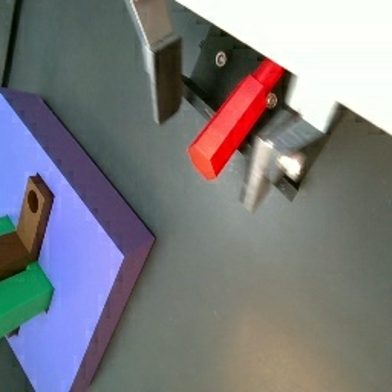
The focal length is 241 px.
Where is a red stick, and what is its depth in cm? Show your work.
Location: (235, 118)
Endpoints: (221, 106), (252, 128)
Size in pixels = √((252 - 221)² + (128 - 106)²) = 38 px
Actual size ≈ 2.3 cm
Distance from the camera = focal length · actual size / size in pixels = 241 · 2.3 / 38 = 14.6 cm
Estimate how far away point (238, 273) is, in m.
0.229
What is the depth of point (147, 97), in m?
0.253
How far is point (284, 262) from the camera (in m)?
0.209
